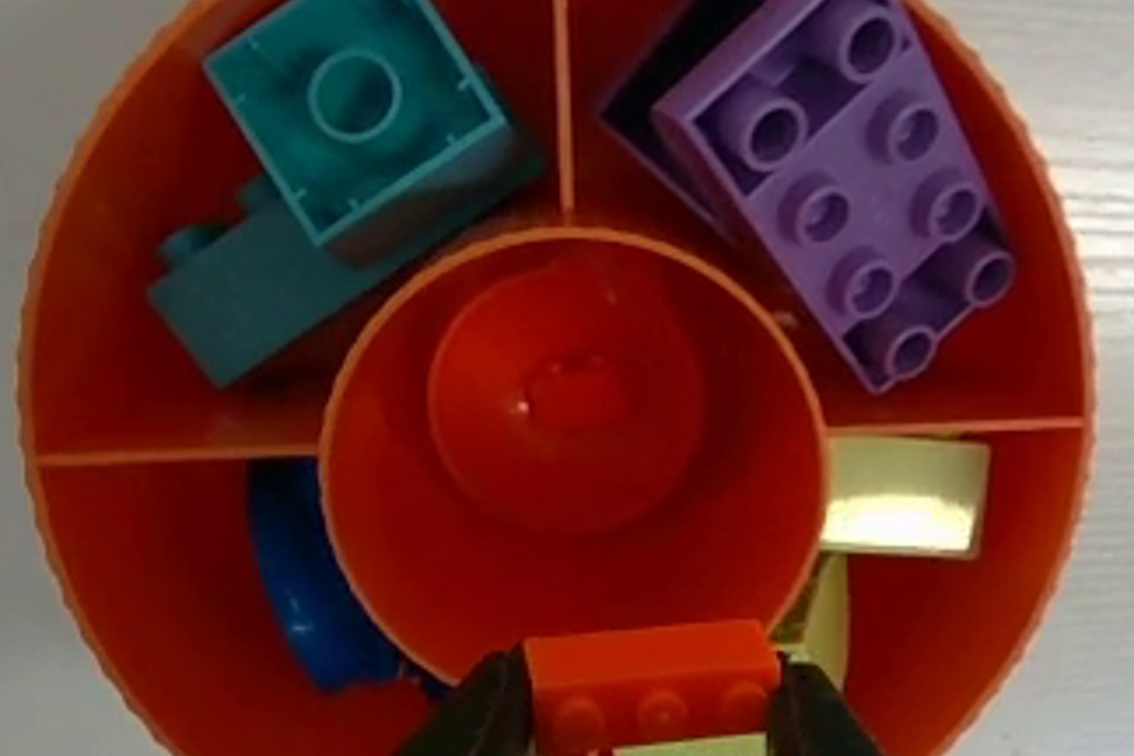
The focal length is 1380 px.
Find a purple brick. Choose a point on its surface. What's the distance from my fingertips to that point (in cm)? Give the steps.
Where the fingertips would meet: at (658, 683), depth ≈ 14.9 cm
Purple brick: at (813, 127), depth ≈ 17.4 cm
Ahead = object depth − fingertip depth = 17.4 − 14.9 = 2.5 cm
Right of the fingertips ≈ 1.9 cm
Down from the fingertips ≈ -6.7 cm
Total distance = √(ahead² + right² + down²) = √(2.5² + 1.9² + (-6.7)²) = 7.4 cm
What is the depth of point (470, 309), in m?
0.230
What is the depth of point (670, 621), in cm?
20.2
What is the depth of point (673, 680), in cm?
13.1
